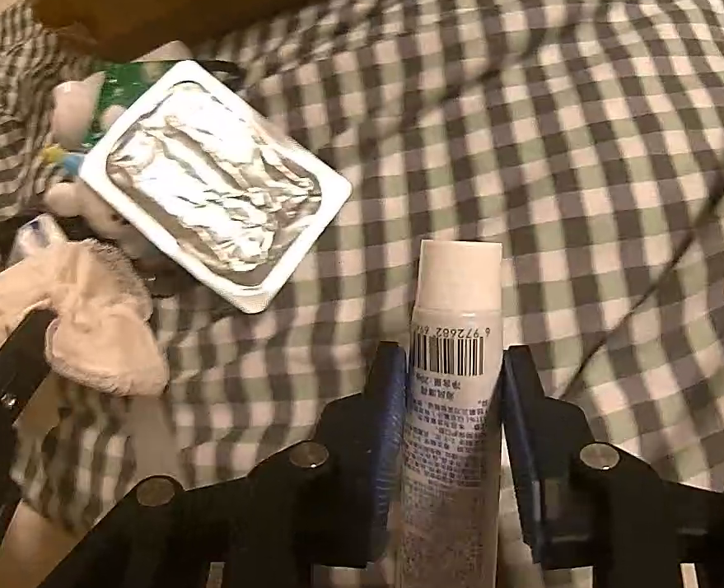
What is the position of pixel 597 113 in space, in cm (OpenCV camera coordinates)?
(9.0, -6.9, 17.2)

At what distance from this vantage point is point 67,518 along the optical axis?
0.200m

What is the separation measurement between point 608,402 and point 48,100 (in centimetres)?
40.9

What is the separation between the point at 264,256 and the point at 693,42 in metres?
0.206

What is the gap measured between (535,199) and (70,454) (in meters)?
0.239

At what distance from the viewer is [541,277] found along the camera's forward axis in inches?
6.33

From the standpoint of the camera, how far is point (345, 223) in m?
0.201

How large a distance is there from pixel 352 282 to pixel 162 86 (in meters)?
0.116

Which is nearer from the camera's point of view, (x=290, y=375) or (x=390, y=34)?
(x=290, y=375)

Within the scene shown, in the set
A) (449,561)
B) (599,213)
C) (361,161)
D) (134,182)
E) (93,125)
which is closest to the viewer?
(449,561)

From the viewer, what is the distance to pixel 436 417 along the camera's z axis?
10.6 centimetres

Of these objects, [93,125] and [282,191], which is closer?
[282,191]

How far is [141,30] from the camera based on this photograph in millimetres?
252

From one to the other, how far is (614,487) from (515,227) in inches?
4.64

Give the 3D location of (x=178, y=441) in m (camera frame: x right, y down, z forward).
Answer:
(-0.076, 0.061, 0.192)

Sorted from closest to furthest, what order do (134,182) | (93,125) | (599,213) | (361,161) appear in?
(599,213), (134,182), (361,161), (93,125)

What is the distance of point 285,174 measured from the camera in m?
0.200

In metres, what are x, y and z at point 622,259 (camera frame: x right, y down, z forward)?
(0.086, -0.010, 0.153)

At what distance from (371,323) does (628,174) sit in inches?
4.23

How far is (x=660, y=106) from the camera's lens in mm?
163

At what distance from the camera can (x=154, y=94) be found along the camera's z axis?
19.0cm

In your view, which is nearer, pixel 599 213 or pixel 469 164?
pixel 599 213

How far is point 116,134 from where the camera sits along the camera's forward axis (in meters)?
0.184
